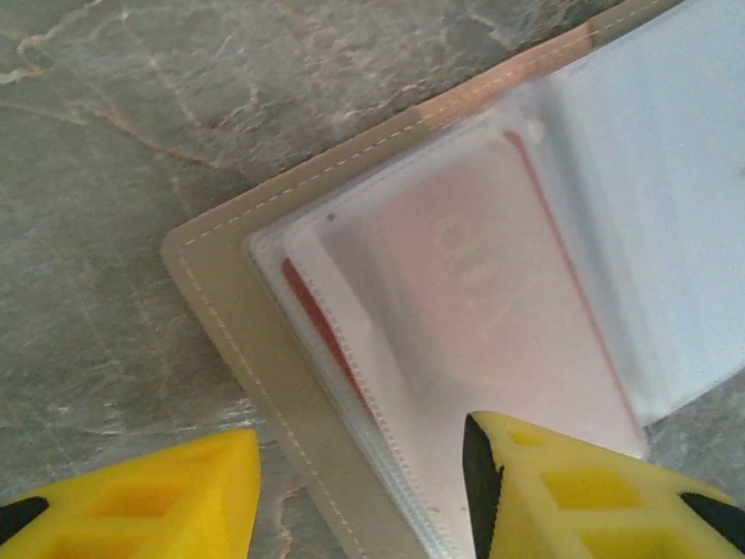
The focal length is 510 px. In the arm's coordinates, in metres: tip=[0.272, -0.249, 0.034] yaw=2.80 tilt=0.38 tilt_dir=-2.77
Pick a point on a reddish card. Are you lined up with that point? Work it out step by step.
Reddish card: pixel (489, 291)
Spot straight below the gripper: (334, 390)
Error right in the picture ≈ 0.034 m
Error up in the picture ≈ 0.022 m
Picture right, in the arm's axes = (cos(yaw), sin(yaw)) = (cos(2.80), sin(2.80)) = (-0.942, 0.335)
Picture up, in the arm's axes = (-sin(yaw), cos(yaw)) = (-0.335, -0.942)
Move = error right * picture right + error up * picture up = 0.034 * (-0.942, 0.335) + 0.022 * (-0.335, -0.942) = (-0.039, -0.009) m
Goal = tip + move = (0.272, -0.249) + (-0.039, -0.009) = (0.233, -0.258) m
Length of the move = sqrt((-0.039)^2 + (-0.009)^2) = 0.040 m
Lined up (within 0.02 m)? 0.040 >= 0.02, so no
